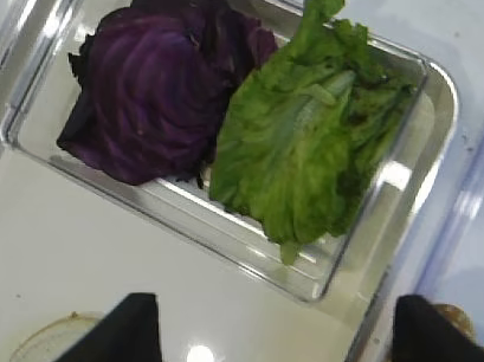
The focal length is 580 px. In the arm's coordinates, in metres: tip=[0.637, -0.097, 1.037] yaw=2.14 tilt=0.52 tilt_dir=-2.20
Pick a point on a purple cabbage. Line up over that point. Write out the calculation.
Purple cabbage: pixel (160, 70)
Spot straight below the gripper: (350, 278)
Offset right in the picture ≈ -0.097 m
Offset up in the picture ≈ 0.111 m
Picture right, in the arm's axes = (cos(yaw), sin(yaw)) = (cos(2.14), sin(2.14)) = (-0.539, 0.842)
Picture up, in the arm's axes = (-sin(yaw), cos(yaw)) = (-0.842, -0.539)
Move = offset right * picture right + offset up * picture up = -0.097 * (-0.539, 0.842) + 0.111 * (-0.842, -0.539) = (-0.041, -0.142) m
New position = tip + move = (0.637, -0.097) + (-0.041, -0.142) = (0.596, -0.239) m
Distance to move = sqrt((-0.041)^2 + (-0.142)^2) = 0.148 m
Lined up before moving (within 0.02 m)? 0.148 >= 0.02, so no
